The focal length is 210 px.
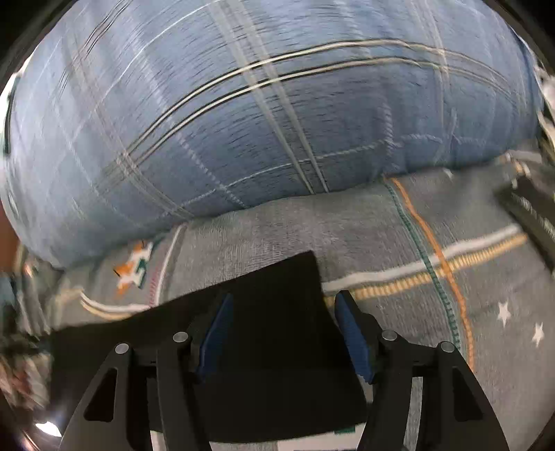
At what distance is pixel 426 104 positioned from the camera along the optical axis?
0.117 m

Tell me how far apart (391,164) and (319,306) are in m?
0.135

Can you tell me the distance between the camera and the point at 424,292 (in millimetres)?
98

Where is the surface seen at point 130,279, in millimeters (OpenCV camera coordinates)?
(-177, 48, 199)

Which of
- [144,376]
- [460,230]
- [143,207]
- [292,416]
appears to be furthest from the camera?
[143,207]

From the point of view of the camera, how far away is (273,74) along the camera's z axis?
0.374ft

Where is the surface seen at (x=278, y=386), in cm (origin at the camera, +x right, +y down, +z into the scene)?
(-0.2, 7.9, 9.4)

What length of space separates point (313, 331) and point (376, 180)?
0.439 feet

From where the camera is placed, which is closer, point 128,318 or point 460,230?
point 460,230

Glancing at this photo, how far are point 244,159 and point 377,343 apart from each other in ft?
0.514

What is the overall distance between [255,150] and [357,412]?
18.5cm

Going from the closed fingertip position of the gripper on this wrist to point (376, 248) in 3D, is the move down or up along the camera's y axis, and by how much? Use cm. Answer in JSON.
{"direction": "up", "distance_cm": 3.0}

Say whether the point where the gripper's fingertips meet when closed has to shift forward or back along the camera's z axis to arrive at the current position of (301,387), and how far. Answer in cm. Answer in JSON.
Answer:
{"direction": "back", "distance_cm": 3.8}

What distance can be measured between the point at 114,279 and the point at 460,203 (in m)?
0.374

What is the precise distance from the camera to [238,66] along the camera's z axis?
10.9cm

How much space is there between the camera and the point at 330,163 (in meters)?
0.166

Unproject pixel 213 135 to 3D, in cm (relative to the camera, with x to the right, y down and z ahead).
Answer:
(-5.5, -8.0, 14.8)

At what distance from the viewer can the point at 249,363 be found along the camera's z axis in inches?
4.20

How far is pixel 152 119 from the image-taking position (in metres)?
0.134

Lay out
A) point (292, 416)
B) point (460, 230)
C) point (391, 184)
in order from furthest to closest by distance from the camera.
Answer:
1. point (391, 184)
2. point (460, 230)
3. point (292, 416)

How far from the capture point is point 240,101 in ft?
0.422

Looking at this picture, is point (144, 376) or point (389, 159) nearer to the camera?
point (144, 376)

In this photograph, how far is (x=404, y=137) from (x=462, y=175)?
6.7 cm

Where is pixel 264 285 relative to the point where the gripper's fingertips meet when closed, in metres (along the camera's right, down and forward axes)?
(-0.014, -0.005, 0.010)

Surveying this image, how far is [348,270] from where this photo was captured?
0.404ft

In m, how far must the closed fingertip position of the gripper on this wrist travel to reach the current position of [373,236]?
0.069
